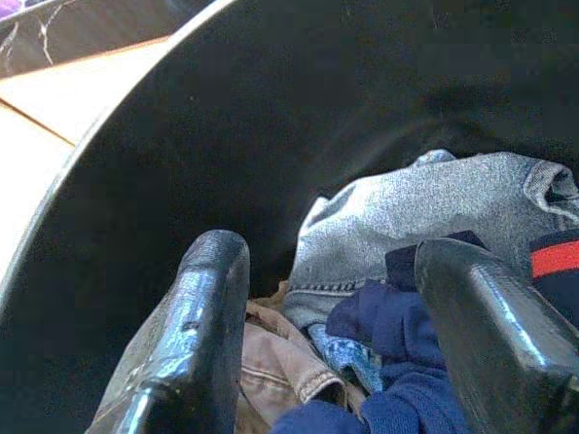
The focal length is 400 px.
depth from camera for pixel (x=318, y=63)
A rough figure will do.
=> 189 mm.
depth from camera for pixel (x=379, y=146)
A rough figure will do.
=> 268 mm.
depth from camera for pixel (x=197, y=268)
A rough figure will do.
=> 76 mm.
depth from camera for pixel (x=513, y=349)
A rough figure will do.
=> 60 mm.
